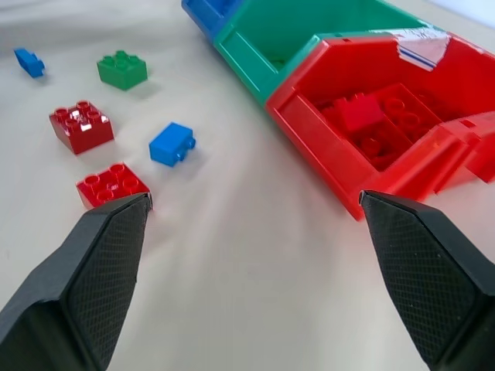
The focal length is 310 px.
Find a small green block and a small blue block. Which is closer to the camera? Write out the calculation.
Small green block: pixel (122, 69), depth ≈ 28.5 cm
Small blue block: pixel (168, 148), depth ≈ 22.2 cm
Comparison: 22.2 < 28.5
Closer to the camera: small blue block
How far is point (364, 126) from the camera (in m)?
0.21
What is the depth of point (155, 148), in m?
0.22
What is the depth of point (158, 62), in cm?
34.8
